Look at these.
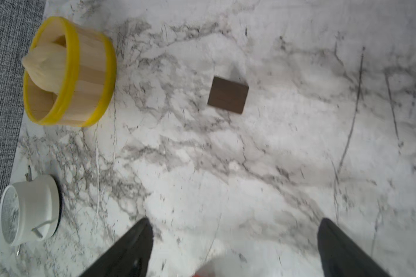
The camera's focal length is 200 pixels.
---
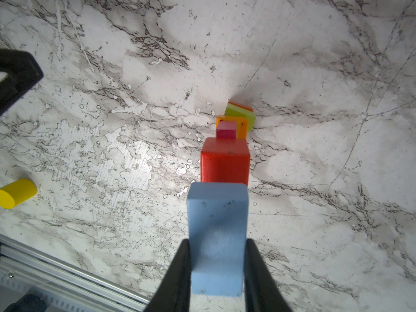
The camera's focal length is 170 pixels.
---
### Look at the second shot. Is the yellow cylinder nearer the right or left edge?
Left

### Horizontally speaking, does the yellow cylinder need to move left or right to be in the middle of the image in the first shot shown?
Right

